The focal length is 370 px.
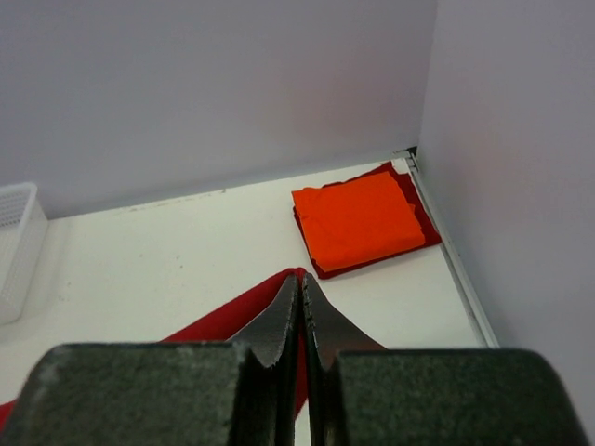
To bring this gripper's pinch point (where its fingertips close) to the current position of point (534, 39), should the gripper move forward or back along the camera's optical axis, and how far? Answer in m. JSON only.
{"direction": "forward", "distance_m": 0.270}

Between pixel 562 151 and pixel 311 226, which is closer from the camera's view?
pixel 562 151

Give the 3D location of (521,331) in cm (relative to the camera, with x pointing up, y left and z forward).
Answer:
(-15.9, -33.5, 56.1)

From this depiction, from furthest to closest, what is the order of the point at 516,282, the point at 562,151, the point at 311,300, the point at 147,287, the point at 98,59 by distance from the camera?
the point at 147,287 > the point at 98,59 > the point at 516,282 > the point at 562,151 > the point at 311,300

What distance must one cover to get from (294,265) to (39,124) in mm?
593

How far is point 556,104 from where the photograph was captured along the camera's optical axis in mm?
402

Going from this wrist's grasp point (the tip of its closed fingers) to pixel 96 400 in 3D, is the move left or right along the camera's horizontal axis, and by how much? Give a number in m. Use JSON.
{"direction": "left", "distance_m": 0.016}

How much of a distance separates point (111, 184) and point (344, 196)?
0.567m

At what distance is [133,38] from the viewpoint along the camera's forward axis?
2.076 feet

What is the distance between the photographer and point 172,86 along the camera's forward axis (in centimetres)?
71.0

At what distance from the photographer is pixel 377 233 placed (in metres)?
0.683

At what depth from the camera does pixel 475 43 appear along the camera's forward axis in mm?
546

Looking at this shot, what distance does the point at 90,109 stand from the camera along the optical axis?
72.5cm

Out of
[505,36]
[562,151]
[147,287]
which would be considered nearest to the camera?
[562,151]

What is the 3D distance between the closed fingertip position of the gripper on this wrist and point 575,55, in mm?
399

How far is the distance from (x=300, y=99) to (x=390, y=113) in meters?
0.210

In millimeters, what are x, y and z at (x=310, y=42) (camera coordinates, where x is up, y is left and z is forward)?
(346, -9, 674)

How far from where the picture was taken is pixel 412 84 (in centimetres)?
76.6

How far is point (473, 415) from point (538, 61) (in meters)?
0.511

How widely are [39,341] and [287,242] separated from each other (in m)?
0.532

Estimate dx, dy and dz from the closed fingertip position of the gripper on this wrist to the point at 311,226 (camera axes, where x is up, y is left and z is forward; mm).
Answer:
(23, -15, 578)

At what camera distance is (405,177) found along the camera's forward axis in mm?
810

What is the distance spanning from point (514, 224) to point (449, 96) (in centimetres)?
27.7

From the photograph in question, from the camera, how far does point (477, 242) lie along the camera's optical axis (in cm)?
66.2

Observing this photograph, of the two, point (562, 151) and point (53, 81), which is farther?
point (53, 81)

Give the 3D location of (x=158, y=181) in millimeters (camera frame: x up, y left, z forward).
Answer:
(115, 358, 890)

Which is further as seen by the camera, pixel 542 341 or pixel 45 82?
pixel 45 82
